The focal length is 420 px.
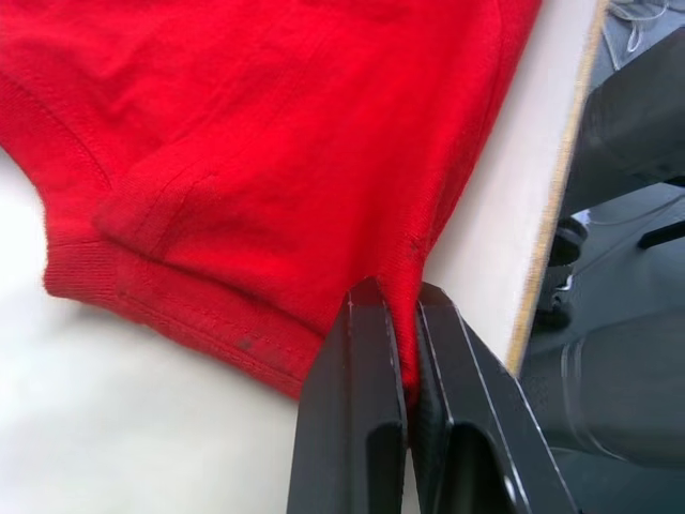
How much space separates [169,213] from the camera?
0.104 metres

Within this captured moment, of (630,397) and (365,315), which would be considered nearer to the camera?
(365,315)

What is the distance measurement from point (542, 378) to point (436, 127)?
1.008 feet

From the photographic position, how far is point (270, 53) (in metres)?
0.133

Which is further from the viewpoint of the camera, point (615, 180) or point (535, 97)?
point (615, 180)

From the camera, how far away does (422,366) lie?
6.6 centimetres

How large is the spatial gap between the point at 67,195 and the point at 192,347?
0.061 metres

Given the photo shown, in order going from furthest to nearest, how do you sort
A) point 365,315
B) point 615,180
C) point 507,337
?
point 615,180, point 507,337, point 365,315

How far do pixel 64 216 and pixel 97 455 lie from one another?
6.2cm

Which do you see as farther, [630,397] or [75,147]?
[630,397]

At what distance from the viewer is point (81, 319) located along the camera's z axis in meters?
0.111

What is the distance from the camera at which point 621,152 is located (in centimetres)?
35.6

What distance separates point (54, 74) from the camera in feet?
0.441

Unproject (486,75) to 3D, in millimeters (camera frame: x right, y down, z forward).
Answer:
(37, -46, 106)

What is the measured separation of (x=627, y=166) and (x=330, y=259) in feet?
1.200

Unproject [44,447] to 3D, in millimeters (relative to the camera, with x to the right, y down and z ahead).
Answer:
(-70, 45, 98)

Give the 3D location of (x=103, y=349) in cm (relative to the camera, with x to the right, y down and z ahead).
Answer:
(-6.2, 2.4, 10.8)

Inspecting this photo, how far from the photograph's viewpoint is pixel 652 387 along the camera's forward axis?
0.834 ft

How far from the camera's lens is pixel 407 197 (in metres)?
0.092

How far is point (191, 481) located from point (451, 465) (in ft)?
0.213

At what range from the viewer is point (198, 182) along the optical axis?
0.108 m

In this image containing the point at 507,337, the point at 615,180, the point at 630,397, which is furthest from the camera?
the point at 615,180

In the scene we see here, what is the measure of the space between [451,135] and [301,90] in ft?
0.179
